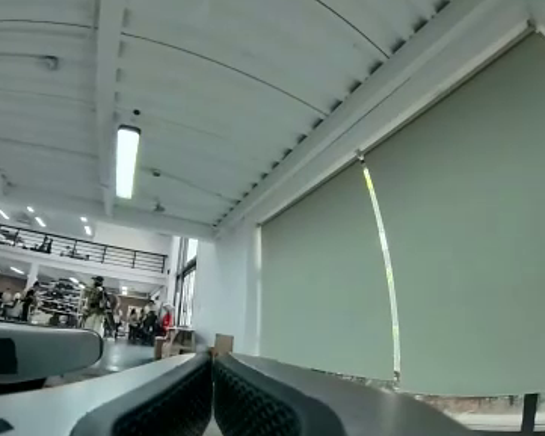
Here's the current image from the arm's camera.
Seen from the camera, the surface at [347, 367] lies at a depth of 1.72 metres.
The camera is separated from the surface at [109, 154] by 2.03 metres.
The camera sees the surface at [255, 308] at a depth of 2.95 metres.
The estimated depth of the surface at [204, 198] from the camera is 3.38 metres.
Of the surface at [376, 364] and the surface at [168, 211], the one in front from the camera's view is the surface at [376, 364].
Looking through the camera, the surface at [381, 358] is about 1.54 metres away.
